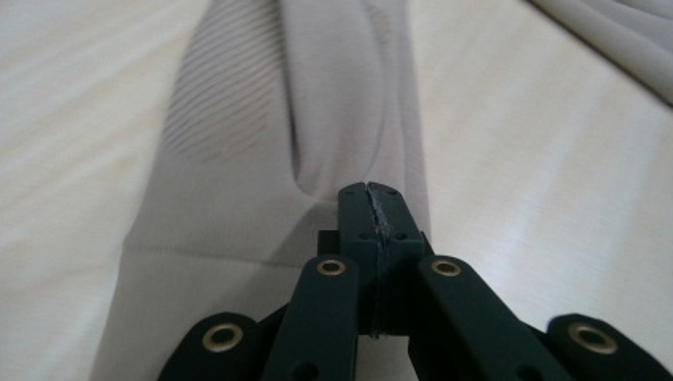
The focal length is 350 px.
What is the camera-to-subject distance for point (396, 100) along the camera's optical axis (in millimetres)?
132

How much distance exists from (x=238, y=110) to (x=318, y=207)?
1.78 inches

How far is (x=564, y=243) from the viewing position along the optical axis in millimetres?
128

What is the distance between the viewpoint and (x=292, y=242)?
3.86 inches

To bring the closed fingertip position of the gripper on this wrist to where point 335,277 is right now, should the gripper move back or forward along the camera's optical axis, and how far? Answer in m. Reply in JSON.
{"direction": "back", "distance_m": 0.047}

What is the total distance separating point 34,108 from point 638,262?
226 millimetres

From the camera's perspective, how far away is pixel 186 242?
9.3 centimetres

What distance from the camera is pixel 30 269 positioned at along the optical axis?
99mm

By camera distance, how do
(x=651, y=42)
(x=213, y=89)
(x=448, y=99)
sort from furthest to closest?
(x=651, y=42) > (x=448, y=99) > (x=213, y=89)

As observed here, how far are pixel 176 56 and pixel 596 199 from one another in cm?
17.7

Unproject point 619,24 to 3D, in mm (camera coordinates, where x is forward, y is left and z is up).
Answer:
(184, -152, 89)

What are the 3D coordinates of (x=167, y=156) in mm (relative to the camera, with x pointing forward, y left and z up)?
(105, 52, 11)

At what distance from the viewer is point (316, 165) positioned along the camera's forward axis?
4.39 inches

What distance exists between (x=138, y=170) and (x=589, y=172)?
17.4 cm

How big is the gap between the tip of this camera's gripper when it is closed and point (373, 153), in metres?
0.020

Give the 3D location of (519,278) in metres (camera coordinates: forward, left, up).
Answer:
(0.120, -0.064, -0.031)

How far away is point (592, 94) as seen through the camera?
0.161m

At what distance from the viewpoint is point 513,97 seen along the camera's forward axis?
0.153m

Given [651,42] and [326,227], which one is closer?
[326,227]

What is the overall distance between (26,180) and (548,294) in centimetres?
17.7

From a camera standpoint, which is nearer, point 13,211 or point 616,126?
point 13,211

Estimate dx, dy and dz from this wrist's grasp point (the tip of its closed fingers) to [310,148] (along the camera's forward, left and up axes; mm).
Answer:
(1, 18, 22)

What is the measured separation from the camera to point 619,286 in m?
0.124

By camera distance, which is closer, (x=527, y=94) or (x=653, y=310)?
(x=653, y=310)

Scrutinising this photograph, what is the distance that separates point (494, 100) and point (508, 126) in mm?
13

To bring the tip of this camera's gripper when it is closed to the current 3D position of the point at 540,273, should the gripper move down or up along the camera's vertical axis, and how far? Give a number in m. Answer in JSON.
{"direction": "down", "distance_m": 0.022}

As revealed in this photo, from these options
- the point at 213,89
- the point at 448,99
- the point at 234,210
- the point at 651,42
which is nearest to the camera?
the point at 234,210
